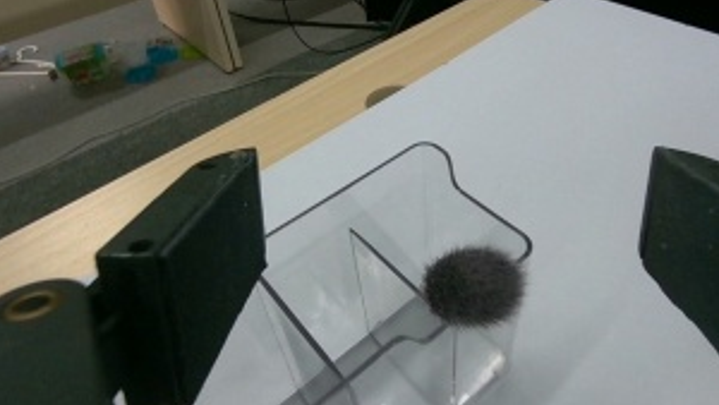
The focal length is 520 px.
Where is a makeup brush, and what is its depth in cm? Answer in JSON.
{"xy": [473, 279], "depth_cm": 13.0}
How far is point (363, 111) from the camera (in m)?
0.44
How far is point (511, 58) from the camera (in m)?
0.46
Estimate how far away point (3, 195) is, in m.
1.33
